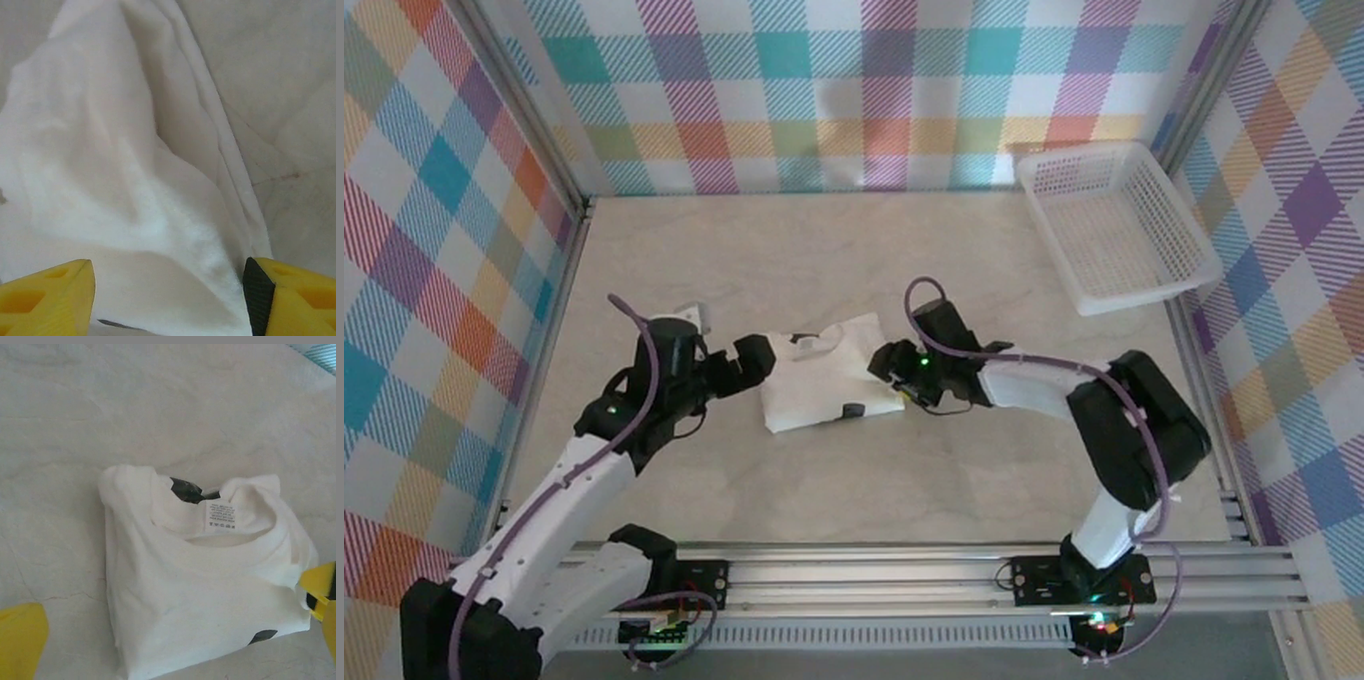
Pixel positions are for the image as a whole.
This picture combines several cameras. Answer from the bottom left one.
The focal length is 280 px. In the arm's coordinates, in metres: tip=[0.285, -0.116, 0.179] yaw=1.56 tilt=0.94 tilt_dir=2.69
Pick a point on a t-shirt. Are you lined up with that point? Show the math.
T-shirt: at (193, 582)
Spot straight below the gripper: (85, 617)
Offset right in the picture ≈ 0.066 m
Offset up in the picture ≈ 0.025 m
Picture right, in the arm's axes = (cos(yaw), sin(yaw)) = (cos(1.56), sin(1.56)) = (0.011, 1.000)
Picture up, in the arm's axes = (-sin(yaw), cos(yaw)) = (-1.000, 0.011)
Move = offset right * picture right + offset up * picture up = 0.066 * (0.011, 1.000) + 0.025 * (-1.000, 0.011) = (-0.024, 0.066) m
New position = tip + move = (0.285, -0.116) + (-0.024, 0.066) = (0.261, -0.050) m
Length of the move = sqrt((-0.024)^2 + 0.066^2) = 0.070 m
Lined up (within 0.02 m)? 0.070 >= 0.02, so no
